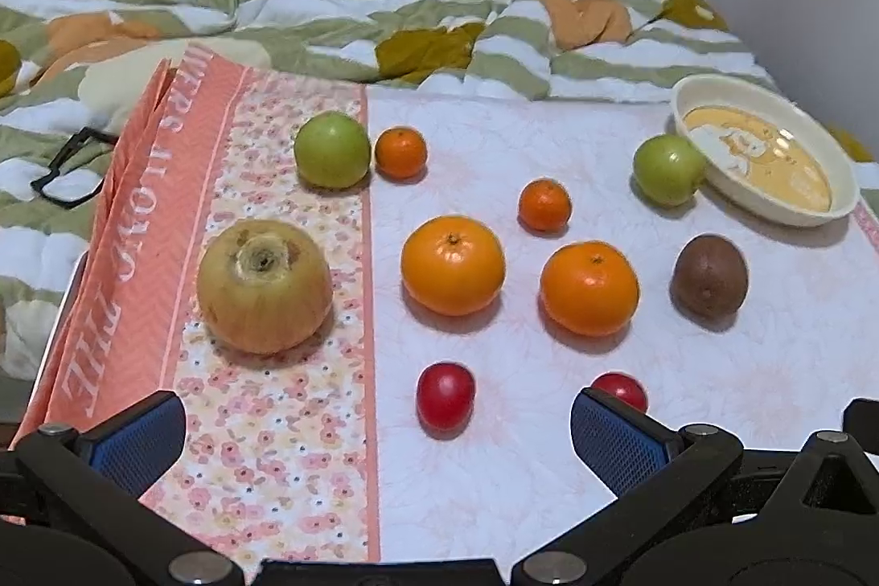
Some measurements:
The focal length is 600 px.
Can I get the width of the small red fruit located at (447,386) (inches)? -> 1.1 inches.
